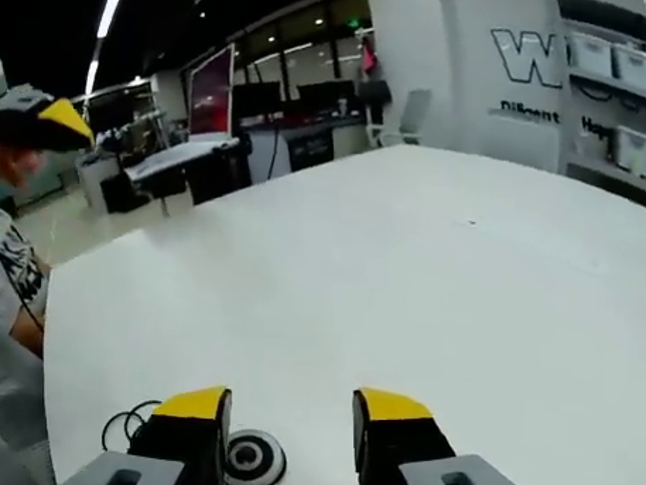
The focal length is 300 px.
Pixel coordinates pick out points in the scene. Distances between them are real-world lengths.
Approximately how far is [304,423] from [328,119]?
2.309 meters

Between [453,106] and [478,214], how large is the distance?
75.50 inches

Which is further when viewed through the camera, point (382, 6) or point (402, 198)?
point (382, 6)

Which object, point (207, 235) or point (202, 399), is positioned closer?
point (202, 399)

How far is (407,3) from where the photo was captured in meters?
1.751

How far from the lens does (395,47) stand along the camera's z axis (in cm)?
201.9

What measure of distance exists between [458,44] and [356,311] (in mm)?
2451

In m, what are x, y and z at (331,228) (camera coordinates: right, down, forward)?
(0.013, -0.021, 0.453)

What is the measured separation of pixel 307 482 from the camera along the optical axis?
0.137 metres

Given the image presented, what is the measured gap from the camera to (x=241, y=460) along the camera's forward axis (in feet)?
0.442

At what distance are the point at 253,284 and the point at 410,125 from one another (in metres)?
2.137

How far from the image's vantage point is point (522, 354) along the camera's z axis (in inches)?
8.18

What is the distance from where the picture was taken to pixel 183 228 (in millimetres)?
499

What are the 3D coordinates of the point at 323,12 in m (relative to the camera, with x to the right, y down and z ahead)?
(0.081, -2.734, 2.782)

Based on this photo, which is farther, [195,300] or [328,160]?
[328,160]

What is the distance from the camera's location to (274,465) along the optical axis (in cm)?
13.4

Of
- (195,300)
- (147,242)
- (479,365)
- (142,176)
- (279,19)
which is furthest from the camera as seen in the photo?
(279,19)

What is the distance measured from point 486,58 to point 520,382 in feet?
8.009

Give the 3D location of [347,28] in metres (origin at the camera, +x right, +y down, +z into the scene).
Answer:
(0.335, -2.386, 2.727)

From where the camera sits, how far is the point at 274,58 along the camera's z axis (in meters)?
3.512

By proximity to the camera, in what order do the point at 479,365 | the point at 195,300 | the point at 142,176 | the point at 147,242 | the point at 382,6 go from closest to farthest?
the point at 479,365 < the point at 195,300 < the point at 147,242 < the point at 142,176 < the point at 382,6

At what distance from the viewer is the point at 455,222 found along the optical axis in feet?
1.476

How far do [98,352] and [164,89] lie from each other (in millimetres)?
5176
